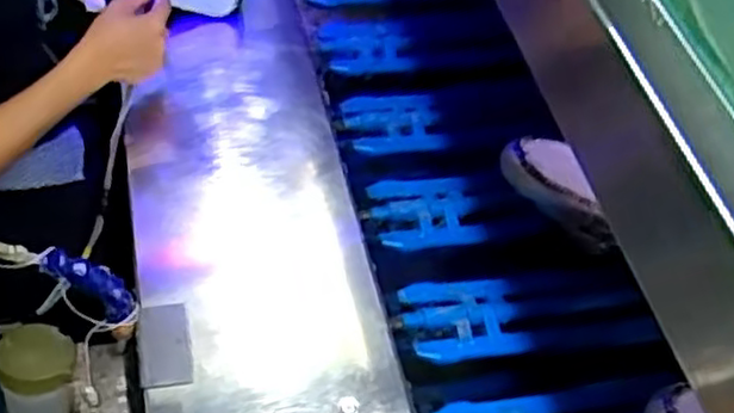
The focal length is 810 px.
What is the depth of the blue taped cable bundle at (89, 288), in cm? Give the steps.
Edges: (46, 251), (136, 320)
Physical size ≈ 10.2 cm
Apparent size = √((136 − 46)² + (320 − 251)²) = 113 px
Distance = focal length × physical size / apparent size = 810 × 10.2 / 113 = 73.1 cm
